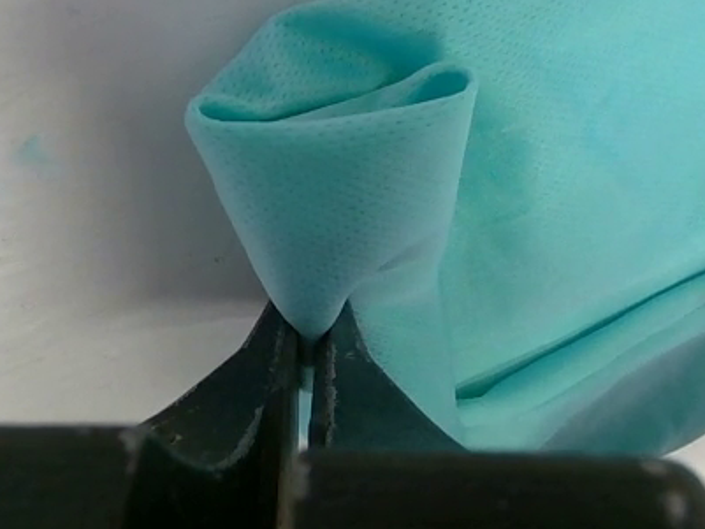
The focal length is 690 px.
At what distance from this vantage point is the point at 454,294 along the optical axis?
16.2 cm

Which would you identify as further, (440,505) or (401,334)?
(401,334)

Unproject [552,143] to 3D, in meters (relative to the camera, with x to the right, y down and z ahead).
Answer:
(0.041, -0.025, 0.140)

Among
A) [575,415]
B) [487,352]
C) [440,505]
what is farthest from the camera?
[575,415]

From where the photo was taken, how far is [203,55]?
0.107 meters

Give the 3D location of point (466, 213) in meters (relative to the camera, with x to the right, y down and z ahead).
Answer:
(0.024, -0.011, 0.146)

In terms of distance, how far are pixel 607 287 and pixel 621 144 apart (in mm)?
48

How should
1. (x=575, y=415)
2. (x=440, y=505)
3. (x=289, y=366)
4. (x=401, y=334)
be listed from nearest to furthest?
(x=440, y=505) < (x=289, y=366) < (x=401, y=334) < (x=575, y=415)

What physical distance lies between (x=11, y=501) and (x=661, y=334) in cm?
20.8

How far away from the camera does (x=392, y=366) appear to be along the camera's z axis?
0.164 meters

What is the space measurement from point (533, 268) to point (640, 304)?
0.055 meters

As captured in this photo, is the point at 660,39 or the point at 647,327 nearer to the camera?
the point at 660,39

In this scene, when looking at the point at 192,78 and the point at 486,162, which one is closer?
the point at 192,78

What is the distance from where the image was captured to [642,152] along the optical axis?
15.1 centimetres

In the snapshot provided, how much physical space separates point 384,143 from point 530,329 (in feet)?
0.306

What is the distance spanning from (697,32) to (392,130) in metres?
0.072

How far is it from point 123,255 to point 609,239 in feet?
0.369

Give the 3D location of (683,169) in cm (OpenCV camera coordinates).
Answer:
(7.7, -2.2, 16.0)

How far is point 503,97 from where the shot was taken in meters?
0.128

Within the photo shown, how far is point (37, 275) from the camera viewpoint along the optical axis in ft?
0.402

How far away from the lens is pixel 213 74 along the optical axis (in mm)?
110

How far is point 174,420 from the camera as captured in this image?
0.081 metres

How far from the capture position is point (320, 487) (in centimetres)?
3.3
